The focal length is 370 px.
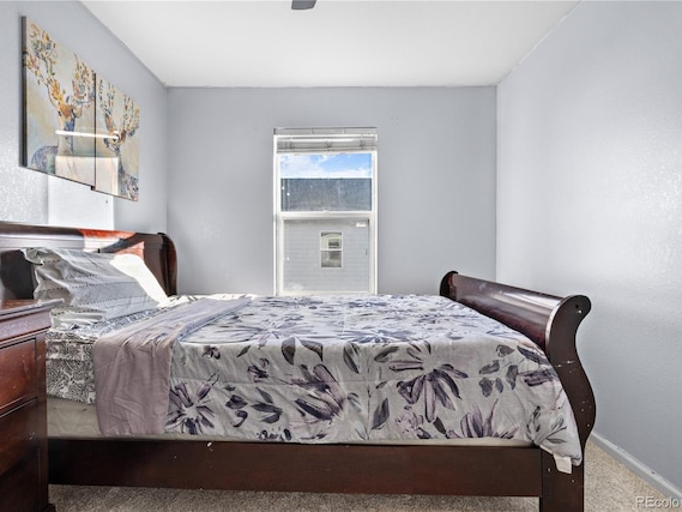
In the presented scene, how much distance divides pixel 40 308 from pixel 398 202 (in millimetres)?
2789

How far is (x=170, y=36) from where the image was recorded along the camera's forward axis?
8.33 ft

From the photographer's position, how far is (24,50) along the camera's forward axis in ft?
5.71

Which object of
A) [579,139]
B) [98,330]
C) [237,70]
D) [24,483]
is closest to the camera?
[24,483]

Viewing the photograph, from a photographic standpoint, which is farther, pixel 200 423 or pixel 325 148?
pixel 325 148

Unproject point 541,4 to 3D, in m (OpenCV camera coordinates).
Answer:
(1.23, -1.54, 2.31)

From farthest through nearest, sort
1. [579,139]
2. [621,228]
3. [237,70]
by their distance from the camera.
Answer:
[237,70], [579,139], [621,228]

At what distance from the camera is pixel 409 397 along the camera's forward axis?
129 centimetres

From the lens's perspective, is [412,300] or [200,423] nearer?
[200,423]

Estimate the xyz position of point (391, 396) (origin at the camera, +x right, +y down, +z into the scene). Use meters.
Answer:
(0.17, 0.49, 1.29)

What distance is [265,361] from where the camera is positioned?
4.31 ft

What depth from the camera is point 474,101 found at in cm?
340

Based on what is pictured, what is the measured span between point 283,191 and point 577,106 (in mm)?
2318

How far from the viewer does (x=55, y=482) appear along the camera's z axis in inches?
52.6

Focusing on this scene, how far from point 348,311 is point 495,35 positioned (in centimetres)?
219

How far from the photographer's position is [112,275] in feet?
6.13

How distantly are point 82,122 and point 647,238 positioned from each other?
303 cm

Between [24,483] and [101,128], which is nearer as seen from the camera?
[24,483]

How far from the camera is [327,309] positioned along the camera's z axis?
2159 mm

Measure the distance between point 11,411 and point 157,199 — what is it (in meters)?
2.34

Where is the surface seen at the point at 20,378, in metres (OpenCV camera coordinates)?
(-1.00, 0.38, 1.13)

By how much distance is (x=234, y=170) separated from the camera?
3.36 m

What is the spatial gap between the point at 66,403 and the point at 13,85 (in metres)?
1.49
